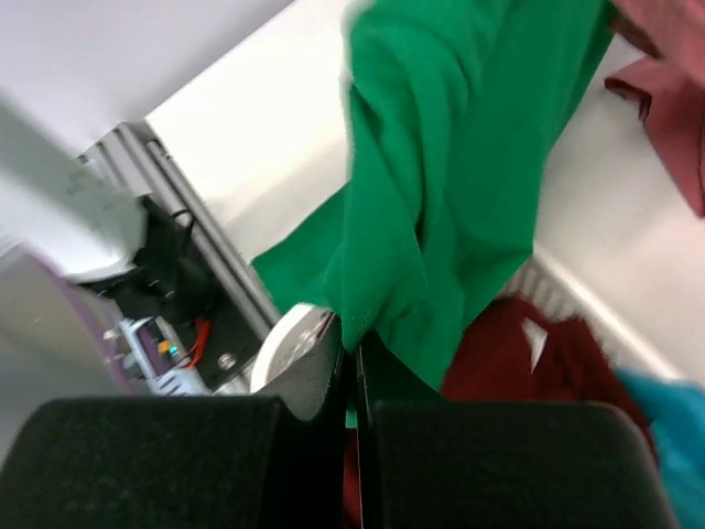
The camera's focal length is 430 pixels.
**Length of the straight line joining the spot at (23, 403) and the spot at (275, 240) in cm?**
32.4

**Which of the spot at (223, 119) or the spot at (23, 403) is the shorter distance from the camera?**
spot at (23, 403)

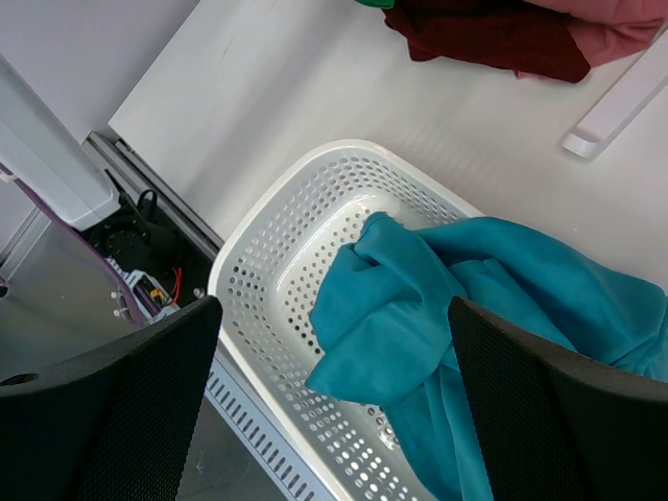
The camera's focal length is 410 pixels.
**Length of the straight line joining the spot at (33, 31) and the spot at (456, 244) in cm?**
64.1

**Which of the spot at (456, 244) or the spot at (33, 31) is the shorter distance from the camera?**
spot at (456, 244)

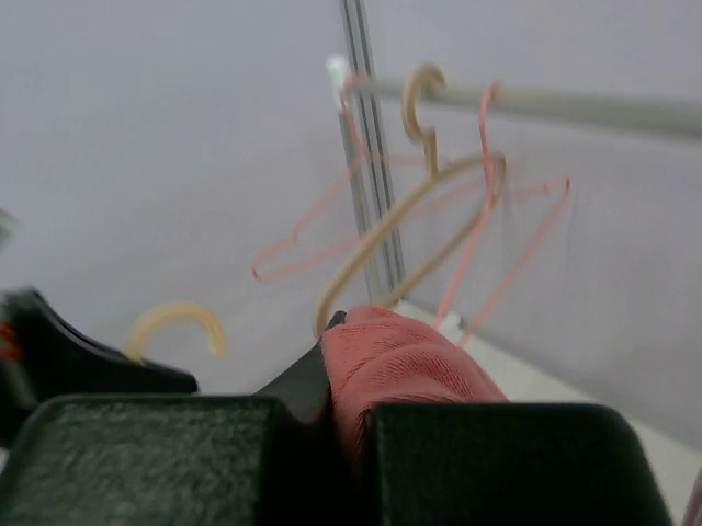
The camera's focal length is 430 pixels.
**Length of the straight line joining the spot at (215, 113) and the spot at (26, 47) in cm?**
23.0

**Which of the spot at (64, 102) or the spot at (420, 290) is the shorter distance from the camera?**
spot at (64, 102)

